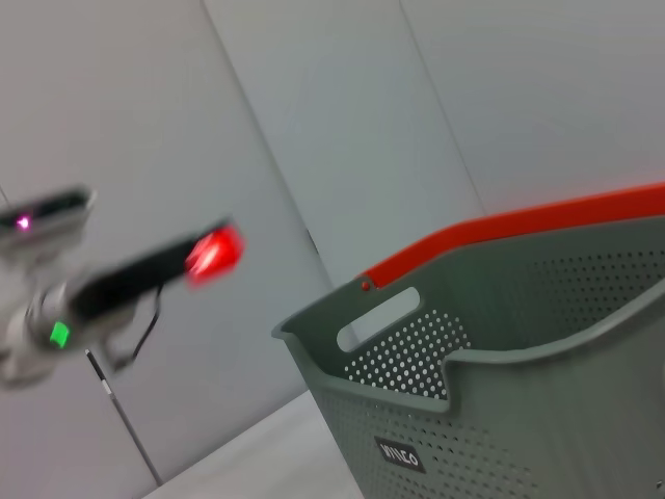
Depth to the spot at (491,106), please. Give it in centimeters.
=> 63.9 centimeters
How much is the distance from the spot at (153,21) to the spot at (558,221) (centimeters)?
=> 68.3 centimeters
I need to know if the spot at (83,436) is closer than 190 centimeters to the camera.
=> Yes
